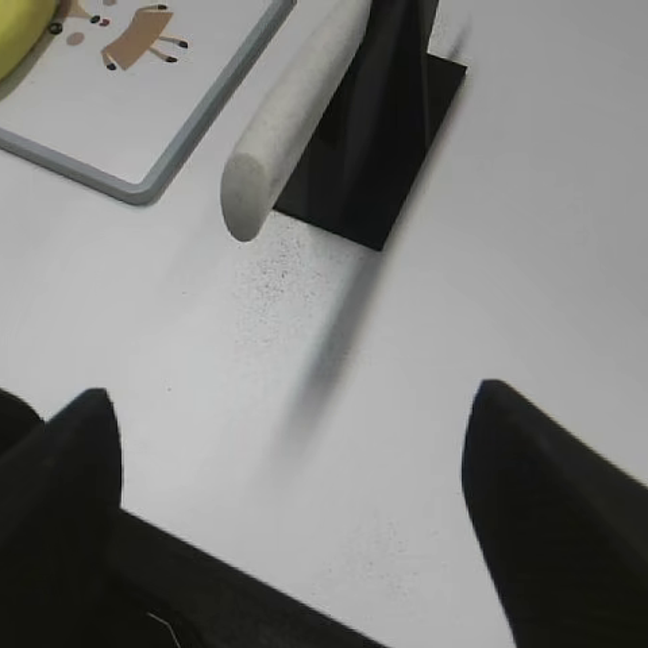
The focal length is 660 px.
Could you tell me how far to the left or right the handle is from the fingers?
=> The TCP must translate sideways to align with the handle, by 7 mm left.
Using the camera on the wrist, should the hand be nudged up or down to point right at the handle?
=> In the wrist camera image, pointing straight at the handle requires the gripper to move up.
How much more forward travel do the fingers need to be level with the handle?
=> The fingertips would come level with the handle after a forward move of 128 mm.
